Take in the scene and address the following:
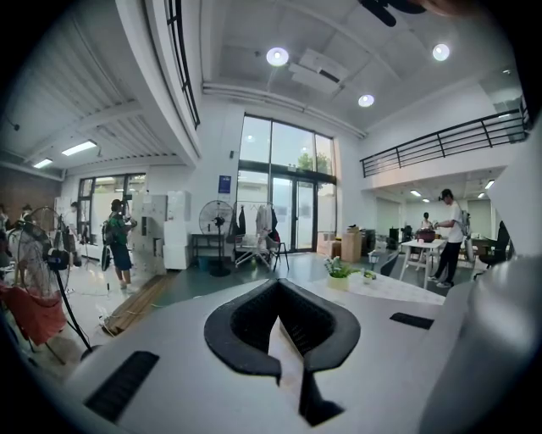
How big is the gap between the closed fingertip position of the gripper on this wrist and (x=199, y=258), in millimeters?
2888

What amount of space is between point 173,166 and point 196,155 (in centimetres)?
72.5

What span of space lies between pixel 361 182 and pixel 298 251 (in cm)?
388.8

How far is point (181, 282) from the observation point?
1803 millimetres

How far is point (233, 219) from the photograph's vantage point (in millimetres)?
3147

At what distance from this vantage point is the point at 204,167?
299.7cm

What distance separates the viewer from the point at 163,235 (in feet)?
7.34

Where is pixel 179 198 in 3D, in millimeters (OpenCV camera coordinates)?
(-2131, -392, 2481)

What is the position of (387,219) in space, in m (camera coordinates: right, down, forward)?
(5.793, 0.150, 5.311)

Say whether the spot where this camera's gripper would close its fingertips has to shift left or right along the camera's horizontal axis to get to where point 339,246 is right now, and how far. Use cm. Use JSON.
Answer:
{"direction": "right", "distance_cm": 193.9}

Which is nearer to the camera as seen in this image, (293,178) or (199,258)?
(199,258)

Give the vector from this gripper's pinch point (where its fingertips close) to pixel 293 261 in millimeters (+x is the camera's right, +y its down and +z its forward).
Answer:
(517, 1184, 3253)

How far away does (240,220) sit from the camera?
3.15 m

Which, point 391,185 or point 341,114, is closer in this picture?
point 391,185

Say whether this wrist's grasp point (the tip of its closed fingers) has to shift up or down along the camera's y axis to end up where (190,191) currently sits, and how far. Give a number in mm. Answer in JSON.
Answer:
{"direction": "up", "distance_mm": 666}

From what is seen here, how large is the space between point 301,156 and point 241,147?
6.723 feet

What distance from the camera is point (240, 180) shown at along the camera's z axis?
11.680 ft

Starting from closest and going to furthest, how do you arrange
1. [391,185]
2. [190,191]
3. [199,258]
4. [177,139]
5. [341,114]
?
[177,139]
[199,258]
[190,191]
[391,185]
[341,114]

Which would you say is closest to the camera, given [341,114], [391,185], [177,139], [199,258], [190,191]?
[177,139]

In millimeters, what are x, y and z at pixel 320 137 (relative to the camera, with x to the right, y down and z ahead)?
(1885, -3197, 4580)

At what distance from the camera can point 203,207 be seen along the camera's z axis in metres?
2.80

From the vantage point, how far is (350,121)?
4366 millimetres

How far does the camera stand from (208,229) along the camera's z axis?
2.89 metres

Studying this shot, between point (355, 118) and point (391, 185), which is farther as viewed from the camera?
point (355, 118)

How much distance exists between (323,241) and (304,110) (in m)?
4.48

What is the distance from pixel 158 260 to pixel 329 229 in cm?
513.3

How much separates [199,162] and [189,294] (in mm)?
3030
